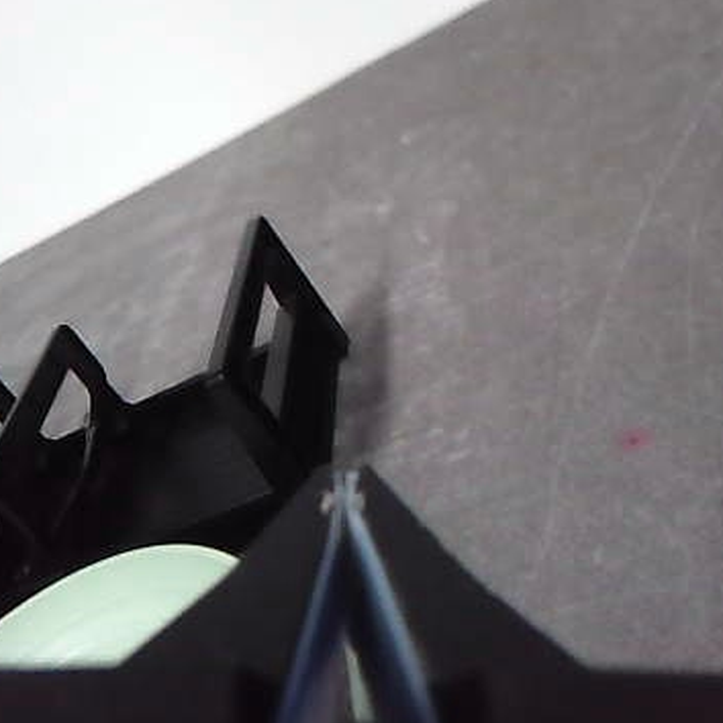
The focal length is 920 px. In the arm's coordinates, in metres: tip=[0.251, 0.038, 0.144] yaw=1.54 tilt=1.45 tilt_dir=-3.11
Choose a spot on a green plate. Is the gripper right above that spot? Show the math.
Green plate: at (94, 609)
Spot straight below the gripper: below the image
Error right in the image ≈ -0.143 m
Error up in the image ≈ 0.117 m
Image right, in the arm's axes = (cos(yaw), sin(yaw)) = (cos(1.54), sin(1.54)) = (0.031, 1.000)
Image up, in the arm's axes = (-sin(yaw), cos(yaw)) = (-1.000, 0.031)
Move = error right × image right + error up × image up = -0.143 × (0.031, 1.000) + 0.117 × (-1.000, 0.031) = (-0.121, -0.139) m
Goal = tip + move = (0.251, 0.038) + (-0.121, -0.139) = (0.130, -0.101) m
Distance to move = √((-0.121)² + (-0.139)²) = 0.184 m
Lined up (within 0.02 m)? 0.184 ≥ 0.02, so no
